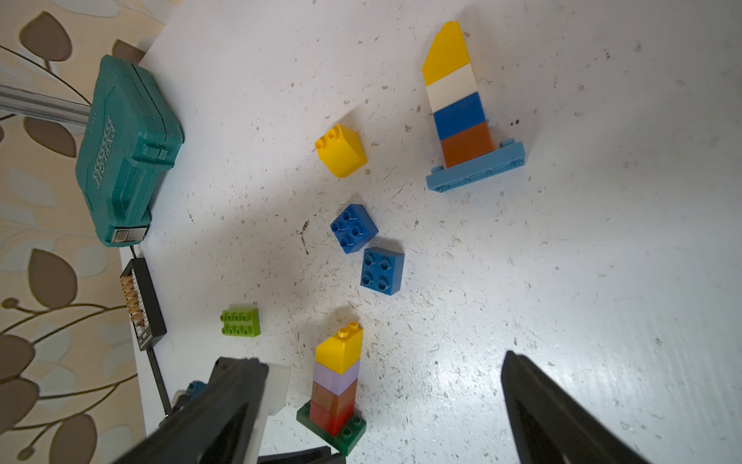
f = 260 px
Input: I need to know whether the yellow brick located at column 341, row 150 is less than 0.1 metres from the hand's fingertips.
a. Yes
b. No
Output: b.
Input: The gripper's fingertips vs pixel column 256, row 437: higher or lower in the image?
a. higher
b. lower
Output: a.
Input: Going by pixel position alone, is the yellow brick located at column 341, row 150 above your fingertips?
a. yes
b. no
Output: a.
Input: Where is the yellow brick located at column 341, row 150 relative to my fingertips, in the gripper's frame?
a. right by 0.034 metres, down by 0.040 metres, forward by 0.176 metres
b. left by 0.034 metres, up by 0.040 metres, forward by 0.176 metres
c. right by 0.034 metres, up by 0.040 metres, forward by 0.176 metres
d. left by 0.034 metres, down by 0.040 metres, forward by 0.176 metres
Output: b.
